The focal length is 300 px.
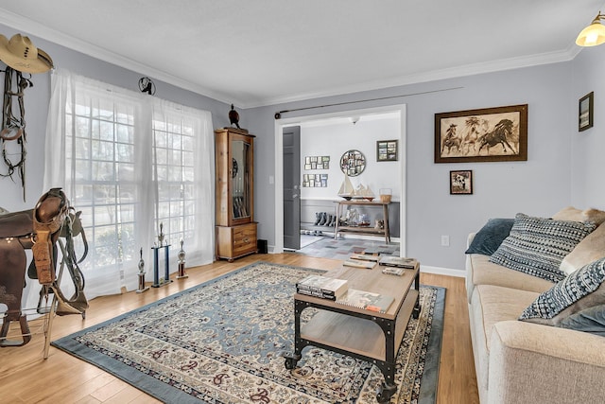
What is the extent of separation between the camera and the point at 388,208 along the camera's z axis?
6195 mm

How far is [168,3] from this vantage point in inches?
88.7

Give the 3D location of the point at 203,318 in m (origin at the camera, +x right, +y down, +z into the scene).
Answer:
(-0.81, 0.96, 2.44)

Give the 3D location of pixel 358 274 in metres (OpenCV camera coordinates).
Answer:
(0.41, 0.53, 2.17)

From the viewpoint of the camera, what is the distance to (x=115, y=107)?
3.15 m

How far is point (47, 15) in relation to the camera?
94.8 inches

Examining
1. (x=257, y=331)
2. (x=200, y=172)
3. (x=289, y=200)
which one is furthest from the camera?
(x=289, y=200)

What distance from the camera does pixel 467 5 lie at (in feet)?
7.50

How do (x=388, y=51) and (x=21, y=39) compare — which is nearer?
(x=21, y=39)

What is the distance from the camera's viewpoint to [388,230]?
243 inches

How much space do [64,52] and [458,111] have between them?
4186 millimetres

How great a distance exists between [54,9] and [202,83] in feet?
5.93

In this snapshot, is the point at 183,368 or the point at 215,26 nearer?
the point at 183,368

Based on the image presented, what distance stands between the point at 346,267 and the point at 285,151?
10.3 ft

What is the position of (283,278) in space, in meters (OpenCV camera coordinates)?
(-0.23, 0.90, 3.47)

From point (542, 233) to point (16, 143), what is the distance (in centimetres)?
414

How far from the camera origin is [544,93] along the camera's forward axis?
3.20m

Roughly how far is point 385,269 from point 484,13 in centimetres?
221

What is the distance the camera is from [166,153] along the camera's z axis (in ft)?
12.3

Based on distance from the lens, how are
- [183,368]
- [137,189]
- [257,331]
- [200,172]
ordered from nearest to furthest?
1. [183,368]
2. [257,331]
3. [137,189]
4. [200,172]

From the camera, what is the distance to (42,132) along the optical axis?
262cm

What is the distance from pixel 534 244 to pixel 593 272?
48.4 inches

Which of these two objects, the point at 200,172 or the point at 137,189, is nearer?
the point at 137,189
